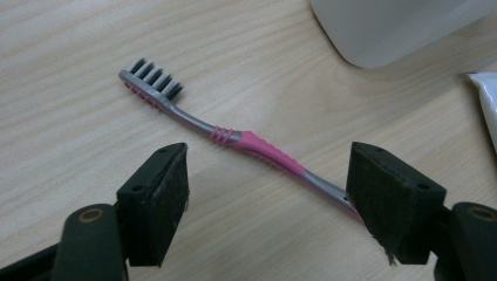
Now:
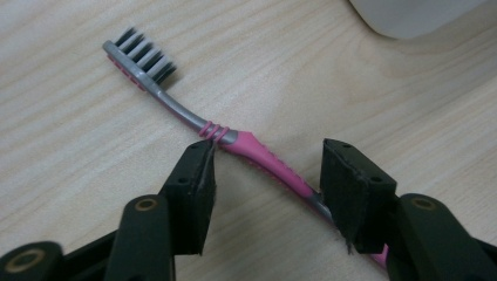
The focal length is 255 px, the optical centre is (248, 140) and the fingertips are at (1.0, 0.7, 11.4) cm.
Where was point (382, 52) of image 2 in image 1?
[352, 76]
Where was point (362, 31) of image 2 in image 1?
[337, 60]
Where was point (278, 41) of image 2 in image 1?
[275, 61]
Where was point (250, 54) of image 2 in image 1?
[253, 68]
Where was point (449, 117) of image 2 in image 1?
[399, 128]
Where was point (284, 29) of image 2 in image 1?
[279, 53]
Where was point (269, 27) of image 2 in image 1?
[268, 50]
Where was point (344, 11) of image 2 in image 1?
[324, 44]
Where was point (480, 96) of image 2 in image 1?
[419, 114]
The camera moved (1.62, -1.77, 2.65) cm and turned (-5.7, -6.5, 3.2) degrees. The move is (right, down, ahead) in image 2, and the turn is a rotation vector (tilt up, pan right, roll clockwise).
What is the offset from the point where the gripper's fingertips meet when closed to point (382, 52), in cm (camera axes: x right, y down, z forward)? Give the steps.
Same point in image 1: (352, 76)
Lens distortion: small
With the camera's turn undone = (352, 76) rotated by (5.7, 6.5, -3.2) degrees = (387, 37)
Parallax in y = 37 - 52 = -15 px
Pixels from centre = 37 - 140 = -103 px
Depth = (focal length * move down - pixels from centre * move ahead) / parallax = (255 * (-1.77) - (-103) * 2.65) / (-15) = (-451.35 - (-272.95)) / (-15) = -178.4 / (-15) = 11.9 cm
Right of the camera = (x - centre x) * depth / focal length = (382 - 248) * 11.9 / 255 = 6.3 cm
Down from the camera = (y - centre y) * depth / focal length = (52 - 140) * 11.9 / 255 = -4.1 cm
Offset = (right, down, depth) - fingertips = (6.3, -4.1, 11.9) - (1.0, 0.7, 11.4) = (5.3, -4.8, 0.5) cm
Between the fingers? no
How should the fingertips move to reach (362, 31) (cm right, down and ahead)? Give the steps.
Same point in image 1: (337, 60)
Lens distortion: small, but there's too little parallax to triangulate reliably
Estimated depth ≈ 12.3 cm
Right of the camera = (x - centre x) * depth / focal length = (362 - 248) * 12.3 / 255 = 5.5 cm
Down from the camera = (y - centre y) * depth / focal length = (31 - 140) * 12.3 / 255 = -5.3 cm
Offset = (right, down, depth) - fingertips = (5.5, -5.3, 12.3) - (1.0, 0.7, 11.4) = (4.5, -6.0, 0.9) cm
Between the fingers? no
